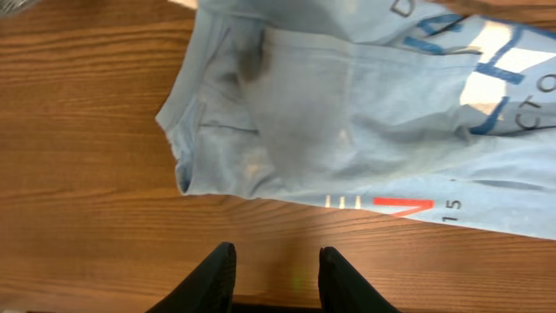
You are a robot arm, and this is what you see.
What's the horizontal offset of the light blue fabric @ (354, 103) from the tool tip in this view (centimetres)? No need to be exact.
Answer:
6 centimetres right
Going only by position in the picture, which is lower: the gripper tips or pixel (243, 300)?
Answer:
pixel (243, 300)
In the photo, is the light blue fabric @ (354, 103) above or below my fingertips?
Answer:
above
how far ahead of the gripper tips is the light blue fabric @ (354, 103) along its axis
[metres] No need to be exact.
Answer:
~0.16 metres
